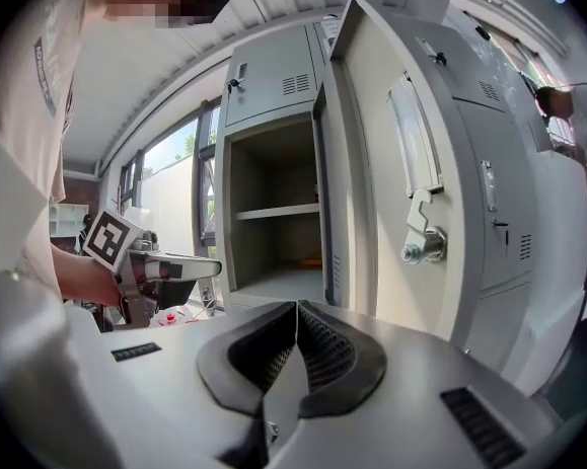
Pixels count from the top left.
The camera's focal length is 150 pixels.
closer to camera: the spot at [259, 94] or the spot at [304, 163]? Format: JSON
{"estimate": "spot at [259, 94]"}
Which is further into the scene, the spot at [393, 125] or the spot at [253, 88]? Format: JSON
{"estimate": "spot at [253, 88]"}
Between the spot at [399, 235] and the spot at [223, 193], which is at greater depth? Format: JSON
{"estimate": "spot at [223, 193]"}
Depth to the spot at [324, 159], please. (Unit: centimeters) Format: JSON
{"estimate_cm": 28.5}
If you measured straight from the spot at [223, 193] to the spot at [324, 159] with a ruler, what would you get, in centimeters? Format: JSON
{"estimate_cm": 26.1}
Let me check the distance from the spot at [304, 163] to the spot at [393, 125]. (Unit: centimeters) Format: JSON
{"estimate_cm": 56.9}
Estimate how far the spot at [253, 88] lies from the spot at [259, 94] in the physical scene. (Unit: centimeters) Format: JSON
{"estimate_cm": 3.8}
